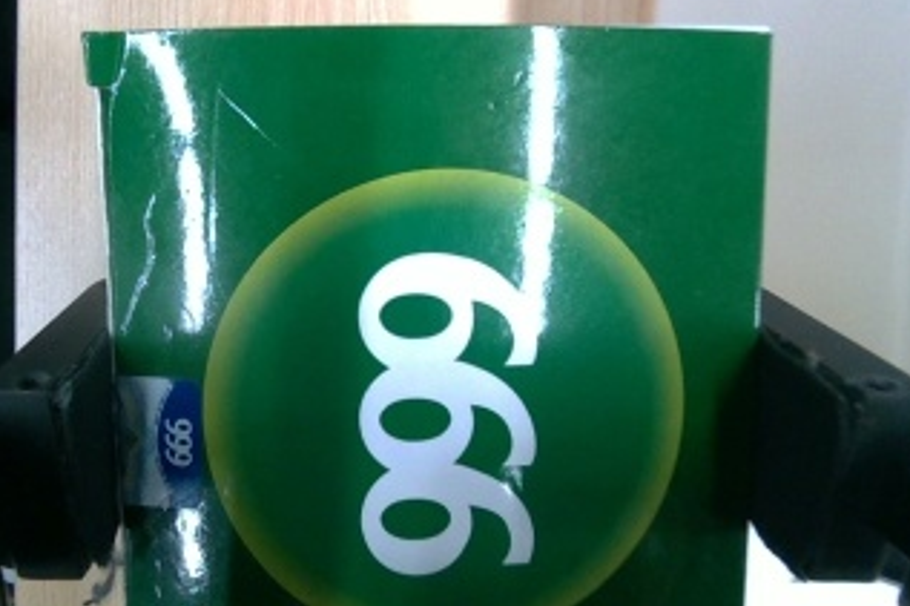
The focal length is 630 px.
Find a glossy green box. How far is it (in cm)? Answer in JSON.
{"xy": [432, 213], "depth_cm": 6.0}
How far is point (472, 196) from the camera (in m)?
0.060
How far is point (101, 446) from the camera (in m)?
0.066
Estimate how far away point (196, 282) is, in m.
0.062
